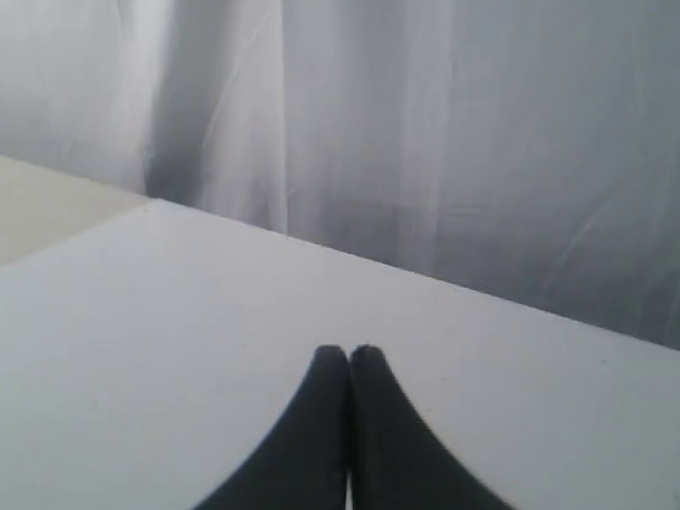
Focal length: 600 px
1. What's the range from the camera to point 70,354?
23.3 inches
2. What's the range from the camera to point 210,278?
29.4 inches
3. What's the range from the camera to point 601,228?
31.0 inches
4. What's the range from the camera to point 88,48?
41.5 inches
